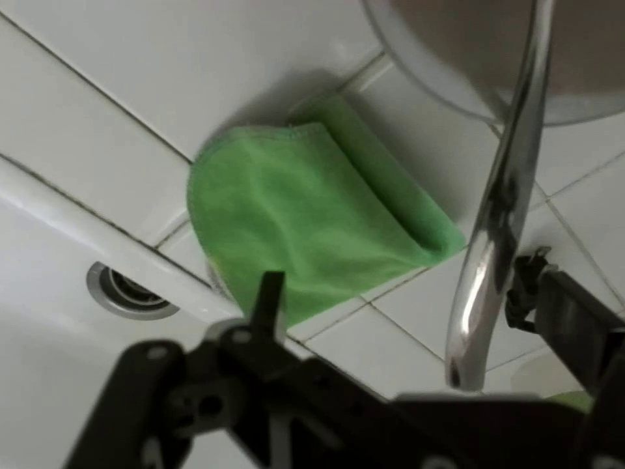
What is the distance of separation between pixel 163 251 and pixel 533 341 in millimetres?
236

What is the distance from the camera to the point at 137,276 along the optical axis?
0.873 ft

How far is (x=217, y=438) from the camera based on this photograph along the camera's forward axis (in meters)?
0.527

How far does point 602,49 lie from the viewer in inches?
5.70

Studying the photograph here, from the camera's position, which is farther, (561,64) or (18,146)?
(18,146)

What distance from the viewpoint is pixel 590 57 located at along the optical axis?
0.477 ft

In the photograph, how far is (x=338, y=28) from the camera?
183 millimetres

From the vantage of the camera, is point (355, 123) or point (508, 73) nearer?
point (508, 73)

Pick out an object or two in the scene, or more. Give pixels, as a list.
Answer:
- shiny metal spoon (491,247)

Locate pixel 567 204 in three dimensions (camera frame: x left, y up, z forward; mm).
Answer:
(-128, 15, 236)

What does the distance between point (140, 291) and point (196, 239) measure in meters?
0.366

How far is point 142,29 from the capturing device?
0.184 meters

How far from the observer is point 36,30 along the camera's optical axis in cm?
18.4

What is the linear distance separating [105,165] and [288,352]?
156 millimetres

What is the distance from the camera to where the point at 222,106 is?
0.204 m

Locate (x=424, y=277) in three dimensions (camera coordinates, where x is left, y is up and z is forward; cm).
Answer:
(-6.4, -2.5, 27.1)

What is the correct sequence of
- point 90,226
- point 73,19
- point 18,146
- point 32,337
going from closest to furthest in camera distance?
point 73,19
point 18,146
point 90,226
point 32,337

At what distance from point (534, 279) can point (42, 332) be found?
1.826 ft
